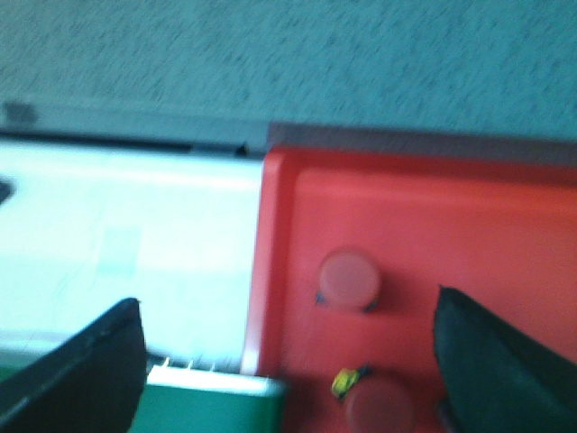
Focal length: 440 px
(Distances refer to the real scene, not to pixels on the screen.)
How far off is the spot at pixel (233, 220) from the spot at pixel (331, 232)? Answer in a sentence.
The straight-line distance between the spot at pixel (331, 232) and the spot at pixel (233, 220) is 3.1 in.

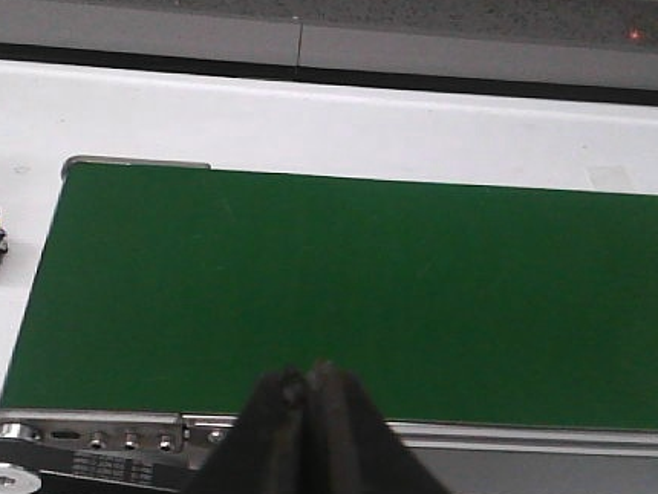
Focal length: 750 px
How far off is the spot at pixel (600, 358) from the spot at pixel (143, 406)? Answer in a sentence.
The straight-line distance between the spot at pixel (143, 406) and the spot at pixel (600, 358) is 8.3 in.

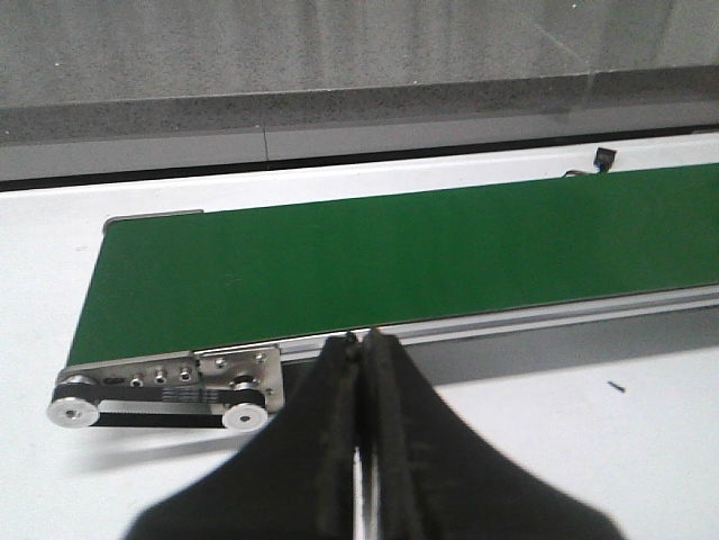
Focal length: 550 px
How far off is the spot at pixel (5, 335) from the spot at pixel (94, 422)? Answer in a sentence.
The straight-line distance between the spot at pixel (94, 422) and the spot at pixel (5, 335) is 6.8 in.

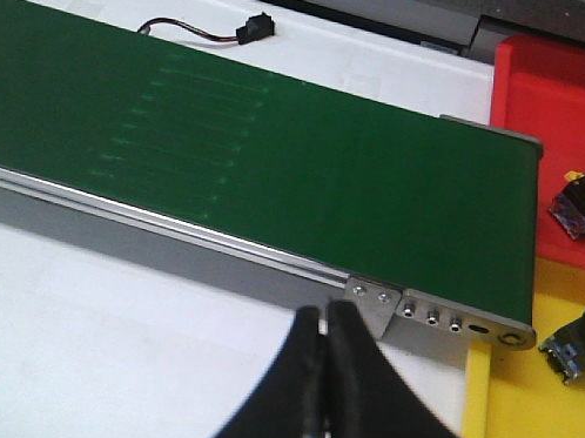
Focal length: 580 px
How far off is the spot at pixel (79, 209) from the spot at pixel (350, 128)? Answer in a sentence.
The straight-line distance between the spot at pixel (350, 128) and the spot at pixel (79, 209) is 7.4 in.

